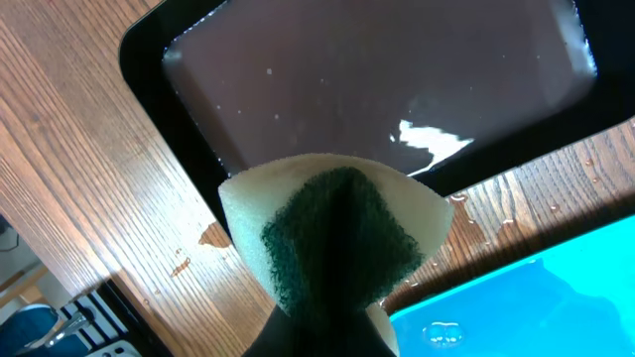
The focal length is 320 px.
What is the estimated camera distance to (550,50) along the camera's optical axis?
0.660ft

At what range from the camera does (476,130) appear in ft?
0.729

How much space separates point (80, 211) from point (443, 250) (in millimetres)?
325

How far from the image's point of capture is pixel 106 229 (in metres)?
0.301

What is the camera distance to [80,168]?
28.4cm

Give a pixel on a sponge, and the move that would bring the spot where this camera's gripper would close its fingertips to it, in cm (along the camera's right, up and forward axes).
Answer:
(332, 233), offset (0.4, 2.3, -3.1)

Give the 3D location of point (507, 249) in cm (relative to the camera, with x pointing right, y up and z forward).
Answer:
(14.7, -5.5, 24.9)

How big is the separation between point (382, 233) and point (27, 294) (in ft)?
5.163

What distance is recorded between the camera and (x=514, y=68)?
207 mm

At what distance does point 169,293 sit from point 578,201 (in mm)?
357

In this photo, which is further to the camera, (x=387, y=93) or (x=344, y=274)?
(x=387, y=93)

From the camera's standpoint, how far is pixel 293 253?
61 millimetres

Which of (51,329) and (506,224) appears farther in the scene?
(51,329)

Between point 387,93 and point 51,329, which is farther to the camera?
point 51,329

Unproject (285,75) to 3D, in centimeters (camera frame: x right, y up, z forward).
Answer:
(-2.4, 7.4, 22.9)

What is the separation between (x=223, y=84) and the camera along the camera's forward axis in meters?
0.237

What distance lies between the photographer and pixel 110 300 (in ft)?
1.019

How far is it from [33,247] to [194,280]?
6.71 inches
